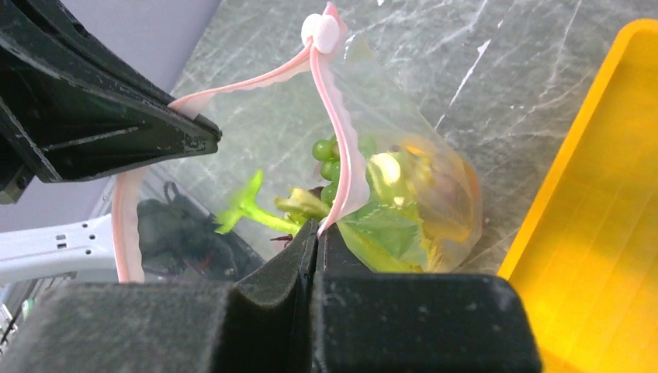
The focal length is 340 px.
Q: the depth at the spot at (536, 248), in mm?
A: The spot at (536, 248) has a depth from the camera of 381 mm.
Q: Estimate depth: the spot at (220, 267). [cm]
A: The distance from the camera to the spot at (220, 267) is 54.0 cm.
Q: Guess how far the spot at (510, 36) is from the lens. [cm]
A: The spot at (510, 36) appears at a camera distance of 43.3 cm.
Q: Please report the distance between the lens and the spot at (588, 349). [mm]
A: Seen from the camera, the spot at (588, 349) lies at a depth of 349 mm.
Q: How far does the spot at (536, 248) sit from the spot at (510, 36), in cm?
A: Measured point to point, the spot at (510, 36) and the spot at (536, 248) are 27.0 cm apart.
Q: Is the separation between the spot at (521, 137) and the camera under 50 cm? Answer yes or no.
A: yes
